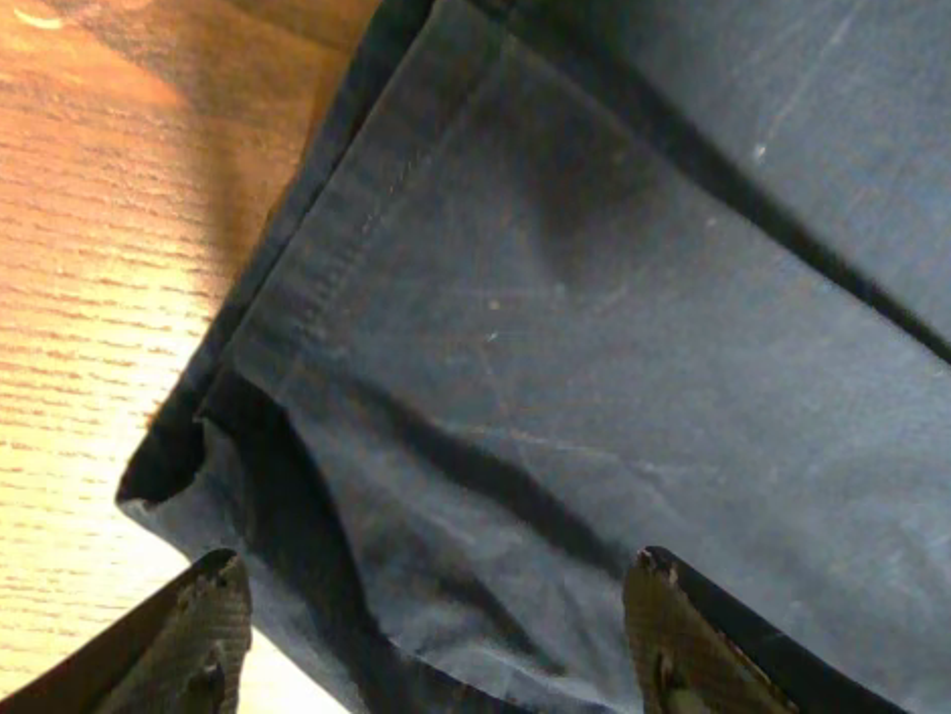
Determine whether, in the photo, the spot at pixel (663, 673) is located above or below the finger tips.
below
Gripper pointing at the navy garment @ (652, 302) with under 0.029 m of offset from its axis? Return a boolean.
false
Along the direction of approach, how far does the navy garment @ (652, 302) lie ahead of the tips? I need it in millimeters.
63
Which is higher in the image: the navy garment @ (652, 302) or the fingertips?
the navy garment @ (652, 302)
